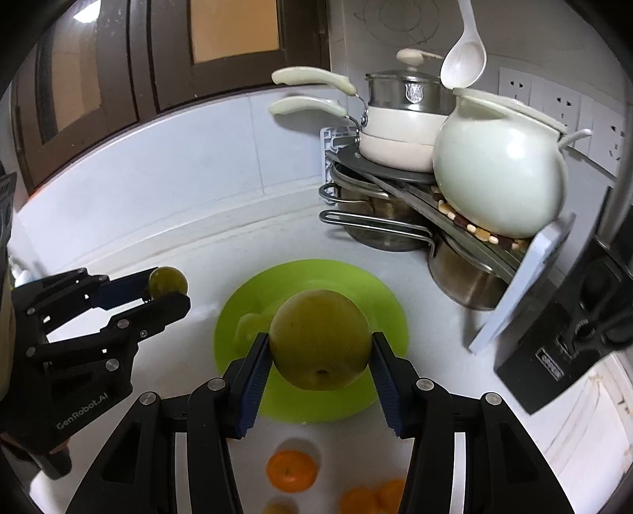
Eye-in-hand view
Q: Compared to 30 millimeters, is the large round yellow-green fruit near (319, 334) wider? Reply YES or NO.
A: YES
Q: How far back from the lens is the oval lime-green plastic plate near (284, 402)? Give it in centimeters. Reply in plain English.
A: From where the picture was taken, the oval lime-green plastic plate near (284, 402) is about 20.5 centimeters away.
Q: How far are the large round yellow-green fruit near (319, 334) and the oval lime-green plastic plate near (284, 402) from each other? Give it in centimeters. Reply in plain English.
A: From the large round yellow-green fruit near (319, 334) to the oval lime-green plastic plate near (284, 402) it is 14.9 centimeters.
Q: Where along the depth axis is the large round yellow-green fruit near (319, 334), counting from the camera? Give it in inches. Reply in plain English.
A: The distance between the lens and the large round yellow-green fruit near (319, 334) is 3.8 inches.
